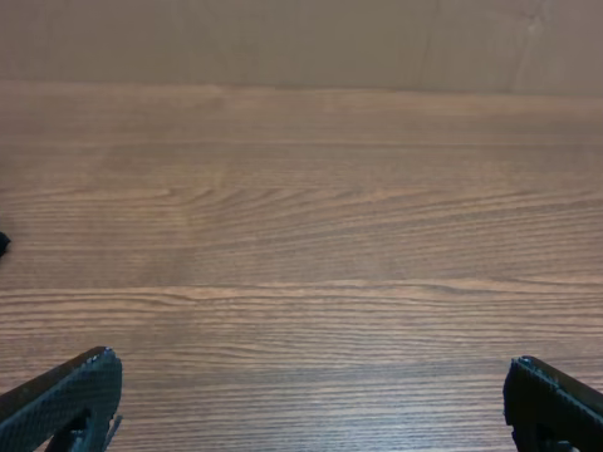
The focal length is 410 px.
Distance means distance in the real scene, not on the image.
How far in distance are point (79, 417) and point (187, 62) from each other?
559 millimetres

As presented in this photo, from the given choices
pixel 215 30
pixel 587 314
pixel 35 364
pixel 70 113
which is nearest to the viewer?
pixel 35 364

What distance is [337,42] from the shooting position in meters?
0.557

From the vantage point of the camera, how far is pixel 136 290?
11.83 inches

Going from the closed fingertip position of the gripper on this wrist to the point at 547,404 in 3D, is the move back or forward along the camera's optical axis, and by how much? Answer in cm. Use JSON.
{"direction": "back", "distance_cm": 1.8}

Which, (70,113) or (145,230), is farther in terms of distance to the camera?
(70,113)

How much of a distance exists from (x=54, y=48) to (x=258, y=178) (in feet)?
1.171

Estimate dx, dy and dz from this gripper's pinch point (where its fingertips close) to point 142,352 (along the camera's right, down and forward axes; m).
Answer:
(-0.104, 0.047, 0.168)

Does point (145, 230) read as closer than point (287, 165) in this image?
Yes

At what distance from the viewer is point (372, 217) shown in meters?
0.375

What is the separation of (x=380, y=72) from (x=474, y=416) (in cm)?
48.7

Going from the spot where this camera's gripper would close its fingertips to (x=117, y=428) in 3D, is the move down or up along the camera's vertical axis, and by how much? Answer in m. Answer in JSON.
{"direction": "down", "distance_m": 0.078}

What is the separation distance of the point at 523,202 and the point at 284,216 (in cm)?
24.1

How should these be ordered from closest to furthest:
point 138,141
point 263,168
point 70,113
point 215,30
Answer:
point 263,168, point 138,141, point 70,113, point 215,30

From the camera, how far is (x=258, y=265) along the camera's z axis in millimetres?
324

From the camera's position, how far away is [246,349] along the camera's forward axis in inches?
10.51

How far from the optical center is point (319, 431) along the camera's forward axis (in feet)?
0.753

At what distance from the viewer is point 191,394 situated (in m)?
0.243

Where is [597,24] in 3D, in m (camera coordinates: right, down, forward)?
(0.423, -0.288, 0.561)

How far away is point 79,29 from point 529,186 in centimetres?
57.5

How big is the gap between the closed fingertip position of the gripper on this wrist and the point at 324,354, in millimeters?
179

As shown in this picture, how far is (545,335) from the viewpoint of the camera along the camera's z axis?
0.282 metres

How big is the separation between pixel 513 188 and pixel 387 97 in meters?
0.239

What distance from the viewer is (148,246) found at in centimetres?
33.5

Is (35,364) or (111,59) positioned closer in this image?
(35,364)

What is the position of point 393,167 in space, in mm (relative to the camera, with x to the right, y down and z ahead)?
(101, -63, 440)

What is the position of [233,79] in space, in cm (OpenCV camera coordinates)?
(-9.6, -20.8, 58.3)
